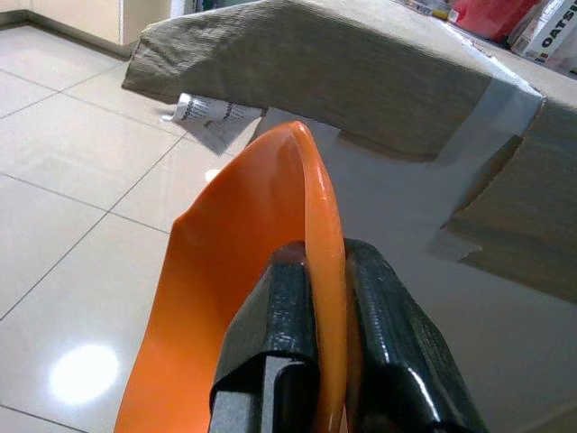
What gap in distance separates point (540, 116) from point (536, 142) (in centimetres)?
2.4

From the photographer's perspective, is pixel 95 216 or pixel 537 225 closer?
pixel 537 225

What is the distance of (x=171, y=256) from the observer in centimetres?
23.3

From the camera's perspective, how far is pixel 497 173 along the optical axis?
348mm

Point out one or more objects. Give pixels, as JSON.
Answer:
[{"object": "orange plate", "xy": [248, 271]}]

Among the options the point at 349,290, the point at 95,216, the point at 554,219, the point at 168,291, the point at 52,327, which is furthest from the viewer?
the point at 95,216

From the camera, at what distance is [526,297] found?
1.481 ft

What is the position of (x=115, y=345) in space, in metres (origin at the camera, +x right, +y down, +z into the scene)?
(-0.391, 0.287, 0.813)

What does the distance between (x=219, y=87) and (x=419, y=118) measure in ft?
0.58

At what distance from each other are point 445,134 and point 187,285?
0.842 ft

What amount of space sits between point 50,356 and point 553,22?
1.07m

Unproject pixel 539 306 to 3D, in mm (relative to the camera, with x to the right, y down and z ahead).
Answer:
(314, 113, 456)

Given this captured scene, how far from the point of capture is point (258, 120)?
34.5 cm

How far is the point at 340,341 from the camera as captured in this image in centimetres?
6.3

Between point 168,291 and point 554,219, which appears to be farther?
point 554,219

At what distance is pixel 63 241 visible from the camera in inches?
37.92

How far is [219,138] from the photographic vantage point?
0.33 meters

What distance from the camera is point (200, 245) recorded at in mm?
223
